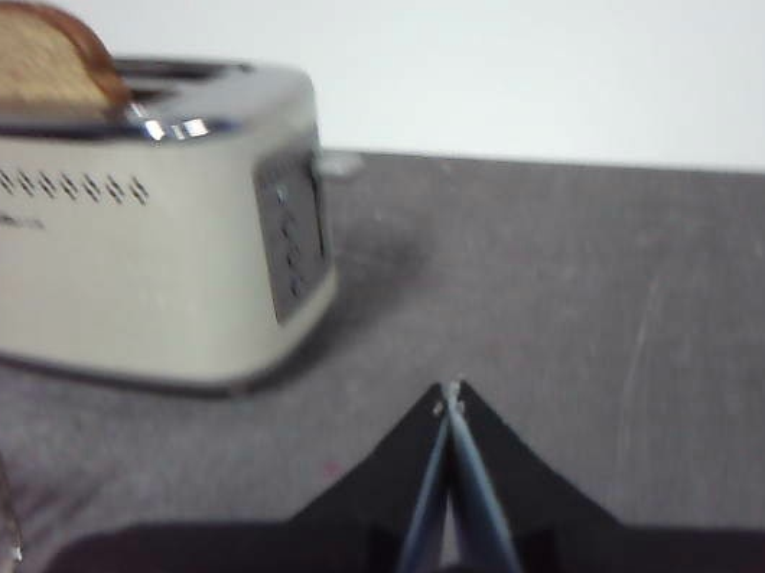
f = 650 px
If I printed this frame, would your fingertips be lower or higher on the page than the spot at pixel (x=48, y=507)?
higher
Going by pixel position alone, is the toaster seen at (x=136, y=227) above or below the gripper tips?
above
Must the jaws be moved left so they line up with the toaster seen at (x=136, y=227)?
yes
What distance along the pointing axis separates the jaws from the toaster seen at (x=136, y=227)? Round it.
22cm
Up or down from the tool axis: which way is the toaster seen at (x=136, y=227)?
down
